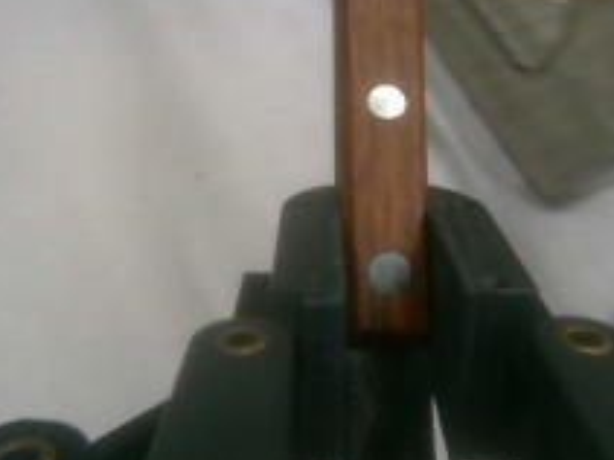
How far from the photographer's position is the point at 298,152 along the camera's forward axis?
0.206 meters

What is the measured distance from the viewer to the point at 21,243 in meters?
0.179

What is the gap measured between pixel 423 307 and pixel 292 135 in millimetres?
130

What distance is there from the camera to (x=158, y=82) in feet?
0.681

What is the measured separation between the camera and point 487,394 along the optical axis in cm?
7.4

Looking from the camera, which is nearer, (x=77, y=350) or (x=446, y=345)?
(x=446, y=345)

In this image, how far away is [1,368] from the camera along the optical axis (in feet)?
0.543

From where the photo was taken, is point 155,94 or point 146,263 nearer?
point 146,263

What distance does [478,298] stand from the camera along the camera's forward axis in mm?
71

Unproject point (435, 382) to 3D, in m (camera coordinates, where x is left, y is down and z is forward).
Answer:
(-0.017, 0.020, 0.083)

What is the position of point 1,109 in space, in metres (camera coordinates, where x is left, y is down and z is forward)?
(0.094, -0.037, 0.195)

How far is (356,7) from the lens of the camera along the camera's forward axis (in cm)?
9.5

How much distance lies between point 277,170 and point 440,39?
78 mm

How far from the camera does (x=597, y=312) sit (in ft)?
0.652

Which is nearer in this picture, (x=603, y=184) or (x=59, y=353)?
(x=59, y=353)

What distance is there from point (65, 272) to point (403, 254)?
12.1 centimetres

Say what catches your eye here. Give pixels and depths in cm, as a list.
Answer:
- brown wooden handle (376, 65): 9.3 cm

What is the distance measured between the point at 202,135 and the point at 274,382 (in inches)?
5.95
